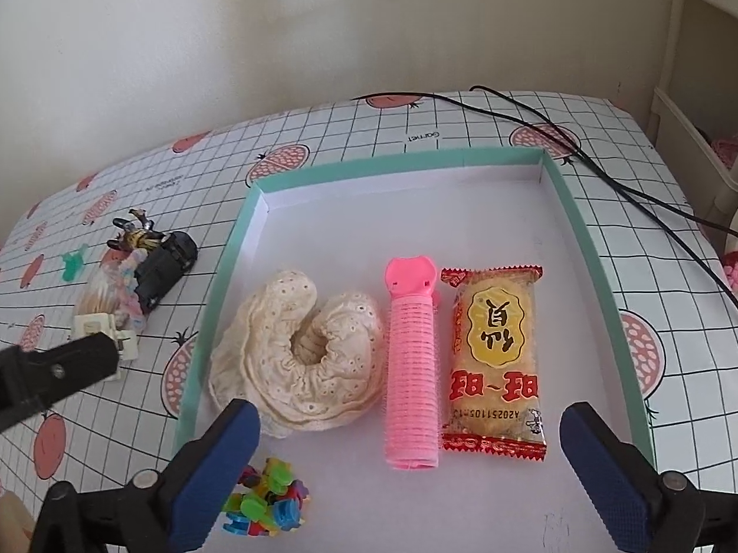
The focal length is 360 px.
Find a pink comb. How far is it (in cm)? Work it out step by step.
Pixel: (411, 277)
Edges: (387, 362), (436, 362)
Apparent size = 436 - 387 = 49 px
Actual size ≈ 2.3 cm
Distance = focal length × actual size / apparent size = 360 × 2.3 / 49 = 16.9 cm
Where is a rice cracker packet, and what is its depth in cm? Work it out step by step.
Pixel: (493, 379)
Edges: (451, 363), (535, 362)
Apparent size = √((535 - 451)² + (363 - 362)²) = 84 px
Actual size ≈ 3.9 cm
Distance = focal length × actual size / apparent size = 360 × 3.9 / 84 = 16.7 cm
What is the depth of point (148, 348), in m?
0.226
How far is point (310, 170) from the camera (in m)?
0.263
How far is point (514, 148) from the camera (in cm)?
24.5
